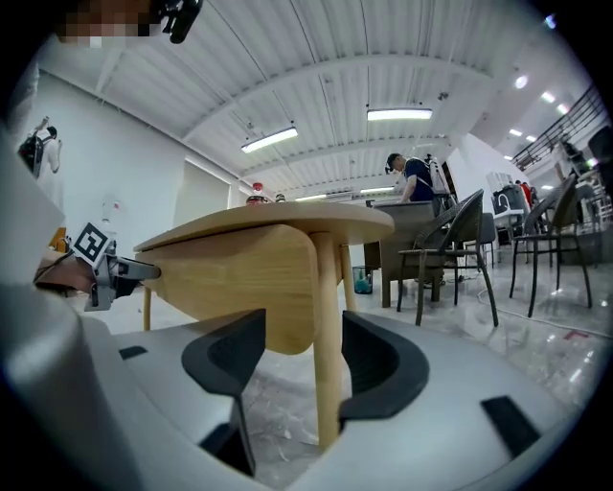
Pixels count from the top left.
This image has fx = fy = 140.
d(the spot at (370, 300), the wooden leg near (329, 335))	1.20 m.
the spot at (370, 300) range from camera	1.15 m.
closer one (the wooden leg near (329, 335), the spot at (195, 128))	The wooden leg near (329, 335).
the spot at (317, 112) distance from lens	2.13 m.
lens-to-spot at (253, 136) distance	2.60 m.
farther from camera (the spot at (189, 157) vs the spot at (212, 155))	The spot at (212, 155).
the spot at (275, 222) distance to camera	0.12 m.
